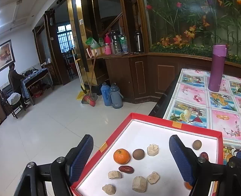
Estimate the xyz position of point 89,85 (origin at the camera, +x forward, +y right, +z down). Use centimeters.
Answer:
(216.9, -58.7, -23.6)

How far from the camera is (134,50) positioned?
5.053ft

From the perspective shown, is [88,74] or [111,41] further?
[88,74]

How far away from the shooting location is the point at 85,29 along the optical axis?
64.63 inches

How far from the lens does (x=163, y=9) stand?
1034mm

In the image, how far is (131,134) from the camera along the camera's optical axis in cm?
29.5

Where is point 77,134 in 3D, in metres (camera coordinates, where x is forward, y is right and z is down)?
(1.404, -0.568, 0.463)

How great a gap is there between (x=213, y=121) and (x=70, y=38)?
5.906 metres

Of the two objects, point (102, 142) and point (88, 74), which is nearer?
point (102, 142)

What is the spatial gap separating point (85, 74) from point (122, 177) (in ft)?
7.029

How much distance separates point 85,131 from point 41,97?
2426 mm

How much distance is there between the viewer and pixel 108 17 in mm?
3970

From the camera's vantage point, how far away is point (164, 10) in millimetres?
1031

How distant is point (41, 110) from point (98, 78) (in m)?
1.540

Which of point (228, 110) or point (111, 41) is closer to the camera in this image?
point (228, 110)

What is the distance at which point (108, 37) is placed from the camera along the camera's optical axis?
1711 millimetres

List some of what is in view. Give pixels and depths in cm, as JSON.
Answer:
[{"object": "orange mandarin", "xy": [121, 156], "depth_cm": 21.3}, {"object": "red date", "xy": [126, 169], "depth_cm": 19.7}, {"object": "brown longan", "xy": [138, 154], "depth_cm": 21.9}, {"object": "red tray", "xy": [151, 121], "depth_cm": 30.4}]

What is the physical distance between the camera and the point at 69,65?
3.590 m
